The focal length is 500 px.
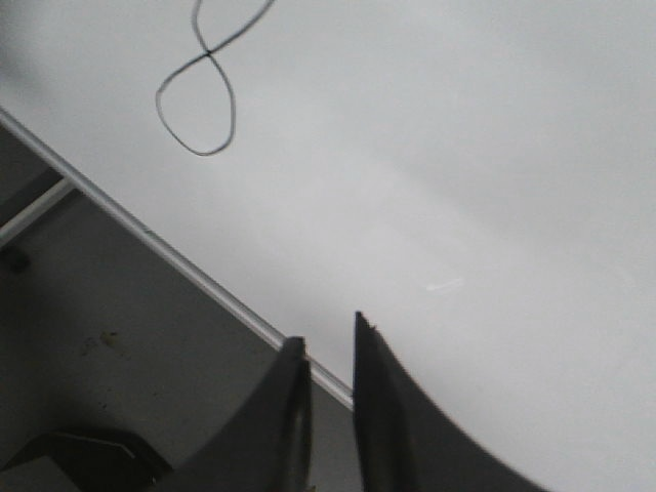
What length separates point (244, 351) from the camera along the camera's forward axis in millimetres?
1125

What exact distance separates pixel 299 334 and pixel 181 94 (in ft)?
0.70

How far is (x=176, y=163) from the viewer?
0.42 m

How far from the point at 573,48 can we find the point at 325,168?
0.16 metres

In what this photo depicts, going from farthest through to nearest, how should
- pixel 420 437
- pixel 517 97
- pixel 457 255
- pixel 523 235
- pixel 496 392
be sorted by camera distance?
1. pixel 496 392
2. pixel 457 255
3. pixel 523 235
4. pixel 517 97
5. pixel 420 437

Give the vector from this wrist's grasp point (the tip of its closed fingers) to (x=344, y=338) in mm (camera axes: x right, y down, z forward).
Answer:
(13, 49, 275)

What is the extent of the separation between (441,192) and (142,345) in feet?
3.22

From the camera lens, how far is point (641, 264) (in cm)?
26.2

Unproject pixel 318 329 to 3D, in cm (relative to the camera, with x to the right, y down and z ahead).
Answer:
(-0.5, 7.6, 40.4)

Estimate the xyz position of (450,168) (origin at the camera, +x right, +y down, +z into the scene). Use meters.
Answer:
(0.074, -0.038, 0.296)

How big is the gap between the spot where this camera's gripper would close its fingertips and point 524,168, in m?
0.20

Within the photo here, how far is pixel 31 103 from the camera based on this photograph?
0.50m

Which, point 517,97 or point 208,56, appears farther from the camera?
point 208,56

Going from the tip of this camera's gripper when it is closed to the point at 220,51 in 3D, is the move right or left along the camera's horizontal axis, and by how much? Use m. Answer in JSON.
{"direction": "left", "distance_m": 0.076}

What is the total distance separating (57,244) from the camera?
4.016ft

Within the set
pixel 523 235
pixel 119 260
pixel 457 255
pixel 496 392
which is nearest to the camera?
pixel 523 235

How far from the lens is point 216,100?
0.37 meters

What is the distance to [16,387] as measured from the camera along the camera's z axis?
3.540 ft

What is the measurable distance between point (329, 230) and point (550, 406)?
0.18 meters

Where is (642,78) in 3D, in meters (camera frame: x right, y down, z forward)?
(0.145, -0.071, 0.233)

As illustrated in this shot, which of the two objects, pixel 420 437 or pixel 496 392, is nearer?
pixel 420 437

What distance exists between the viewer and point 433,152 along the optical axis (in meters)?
0.30

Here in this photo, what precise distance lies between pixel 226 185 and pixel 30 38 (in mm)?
240

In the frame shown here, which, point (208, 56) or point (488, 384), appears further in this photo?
point (208, 56)

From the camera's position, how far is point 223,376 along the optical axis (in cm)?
109.7

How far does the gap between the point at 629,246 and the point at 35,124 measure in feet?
1.71

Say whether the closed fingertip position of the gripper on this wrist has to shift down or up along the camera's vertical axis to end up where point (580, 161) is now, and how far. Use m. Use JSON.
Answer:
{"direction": "up", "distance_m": 0.069}
